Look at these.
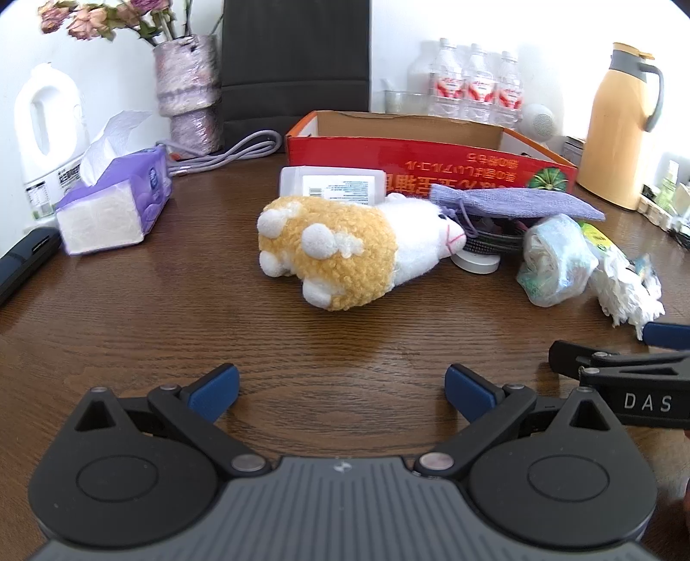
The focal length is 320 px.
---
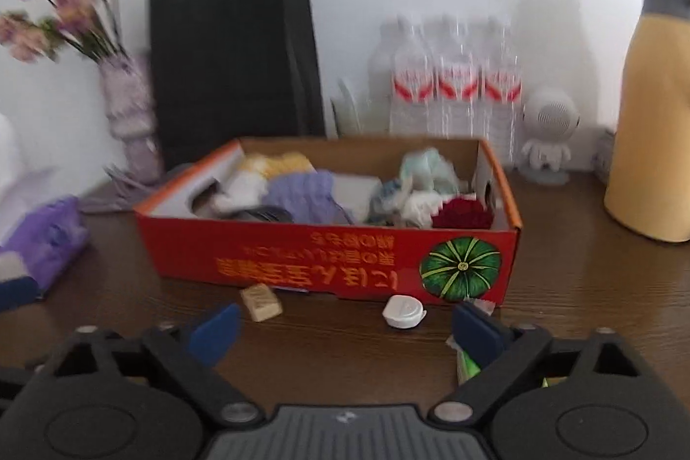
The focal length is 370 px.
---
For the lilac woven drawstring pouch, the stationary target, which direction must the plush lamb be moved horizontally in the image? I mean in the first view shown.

Right

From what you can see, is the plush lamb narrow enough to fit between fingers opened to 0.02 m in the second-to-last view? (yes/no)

No

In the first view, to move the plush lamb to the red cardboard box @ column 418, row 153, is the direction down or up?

Up

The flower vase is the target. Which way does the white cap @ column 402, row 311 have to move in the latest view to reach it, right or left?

Left

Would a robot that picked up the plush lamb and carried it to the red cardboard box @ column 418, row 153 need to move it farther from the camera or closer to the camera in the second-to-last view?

Farther

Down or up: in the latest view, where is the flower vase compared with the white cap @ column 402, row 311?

Up

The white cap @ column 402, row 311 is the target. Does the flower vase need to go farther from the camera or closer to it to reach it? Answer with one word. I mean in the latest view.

Closer

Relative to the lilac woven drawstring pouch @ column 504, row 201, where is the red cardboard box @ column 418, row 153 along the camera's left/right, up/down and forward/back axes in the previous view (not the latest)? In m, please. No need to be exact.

Left 0.05 m, up 0.07 m, forward 0.07 m

